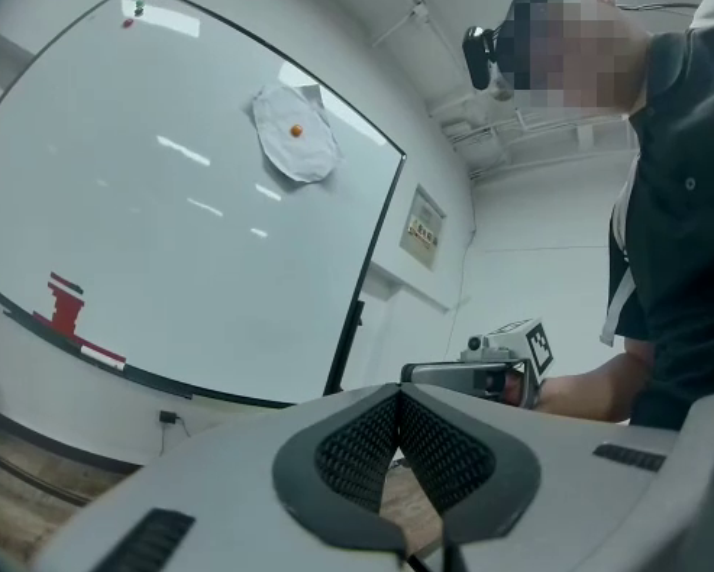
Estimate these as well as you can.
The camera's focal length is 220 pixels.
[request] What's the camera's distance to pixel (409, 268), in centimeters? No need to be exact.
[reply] 153 cm
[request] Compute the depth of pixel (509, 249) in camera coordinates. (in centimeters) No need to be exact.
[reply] 167 cm
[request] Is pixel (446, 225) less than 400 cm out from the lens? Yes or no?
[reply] yes
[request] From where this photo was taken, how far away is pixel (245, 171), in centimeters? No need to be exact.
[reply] 47 cm
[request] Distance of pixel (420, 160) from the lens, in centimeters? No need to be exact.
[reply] 155 cm
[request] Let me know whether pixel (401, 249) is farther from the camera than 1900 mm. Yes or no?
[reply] no
